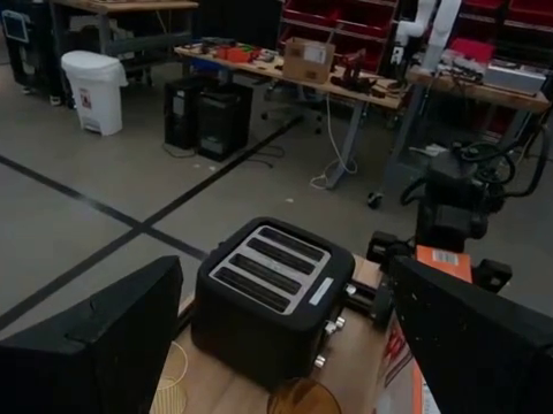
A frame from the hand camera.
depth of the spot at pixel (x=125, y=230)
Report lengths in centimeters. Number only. 210.0
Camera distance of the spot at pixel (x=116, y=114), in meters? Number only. 3.019
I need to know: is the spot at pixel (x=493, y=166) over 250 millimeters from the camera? yes
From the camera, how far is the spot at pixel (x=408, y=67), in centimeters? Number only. 234.6
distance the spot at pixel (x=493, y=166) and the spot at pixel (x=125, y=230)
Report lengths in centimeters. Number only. 195.3
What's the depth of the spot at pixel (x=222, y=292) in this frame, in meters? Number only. 0.570
